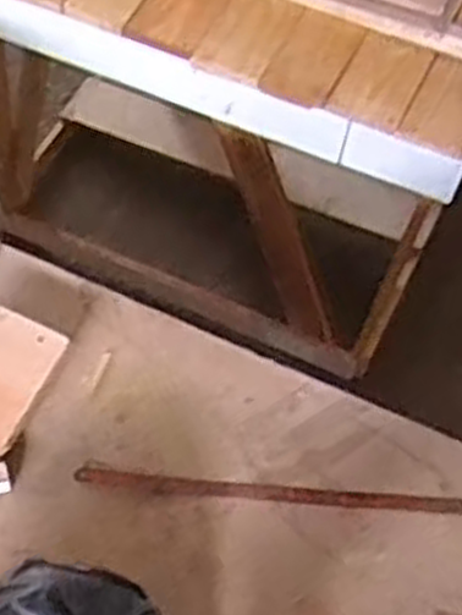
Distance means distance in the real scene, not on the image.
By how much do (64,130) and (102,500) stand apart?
128.7cm

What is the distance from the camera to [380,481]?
811 mm

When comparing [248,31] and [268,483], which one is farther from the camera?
[248,31]

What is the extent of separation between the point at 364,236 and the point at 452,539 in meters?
1.01

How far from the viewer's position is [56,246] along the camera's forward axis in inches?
71.04

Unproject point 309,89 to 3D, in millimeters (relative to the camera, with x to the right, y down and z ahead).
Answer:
(100, -278, 1284)

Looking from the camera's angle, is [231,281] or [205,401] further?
[231,281]

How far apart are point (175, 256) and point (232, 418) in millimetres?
1104

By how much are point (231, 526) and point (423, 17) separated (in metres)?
0.80

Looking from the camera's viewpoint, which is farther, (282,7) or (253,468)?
(282,7)

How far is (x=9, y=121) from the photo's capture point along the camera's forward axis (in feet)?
5.77

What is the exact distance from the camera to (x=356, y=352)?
1755mm

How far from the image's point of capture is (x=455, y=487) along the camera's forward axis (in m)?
0.81

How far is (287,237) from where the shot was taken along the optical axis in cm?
155.6

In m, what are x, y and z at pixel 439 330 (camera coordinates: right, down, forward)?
(0.418, 0.048, 2.007)

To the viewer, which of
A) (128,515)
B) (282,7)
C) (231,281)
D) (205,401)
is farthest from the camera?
(231,281)

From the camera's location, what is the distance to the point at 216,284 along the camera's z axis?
1.85 meters

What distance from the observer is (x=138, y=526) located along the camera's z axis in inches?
29.35

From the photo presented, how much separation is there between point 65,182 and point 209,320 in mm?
441

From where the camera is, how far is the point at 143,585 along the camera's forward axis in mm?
712

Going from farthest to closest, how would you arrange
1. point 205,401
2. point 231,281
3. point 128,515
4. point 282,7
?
point 231,281
point 282,7
point 205,401
point 128,515

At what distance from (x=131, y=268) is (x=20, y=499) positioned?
105.7 centimetres

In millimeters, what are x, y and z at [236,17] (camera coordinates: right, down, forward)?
(6, -394, 1364)
